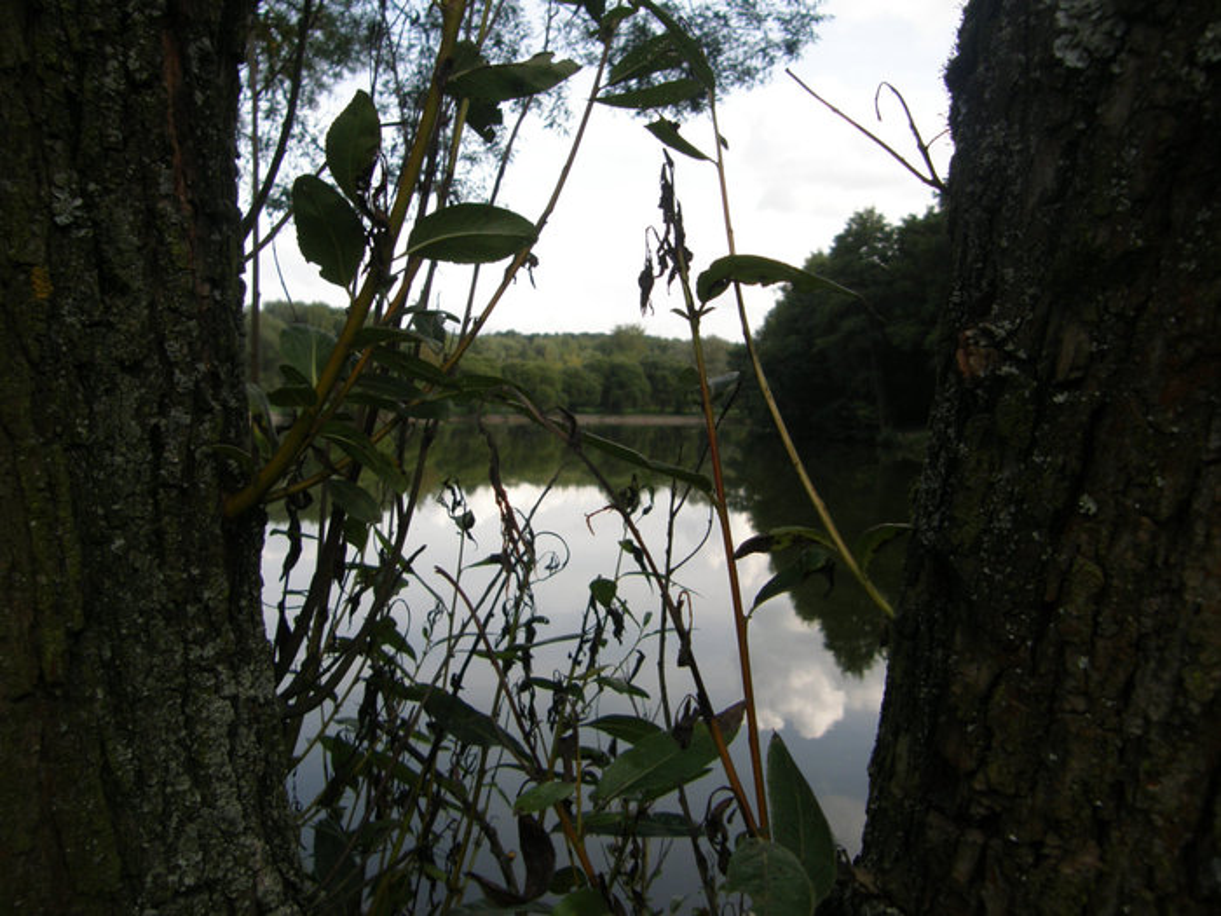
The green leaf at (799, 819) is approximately 2.8 cm in width.
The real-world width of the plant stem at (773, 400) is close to 0.4 cm.
